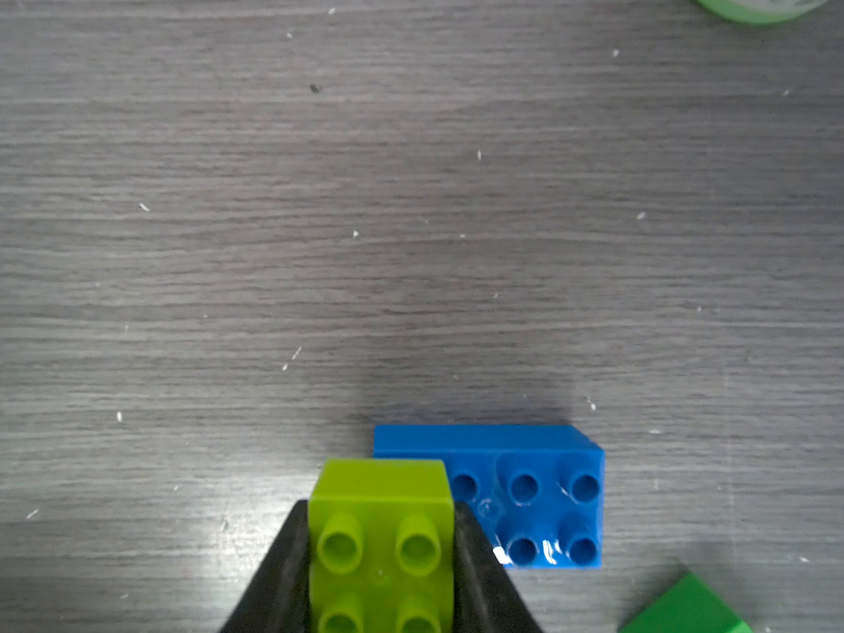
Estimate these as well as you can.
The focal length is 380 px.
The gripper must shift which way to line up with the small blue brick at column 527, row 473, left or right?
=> Should be right.
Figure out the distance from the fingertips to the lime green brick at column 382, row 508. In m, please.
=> approx 0.02 metres
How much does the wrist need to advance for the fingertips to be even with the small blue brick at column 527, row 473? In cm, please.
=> Approx. 1 centimetre.
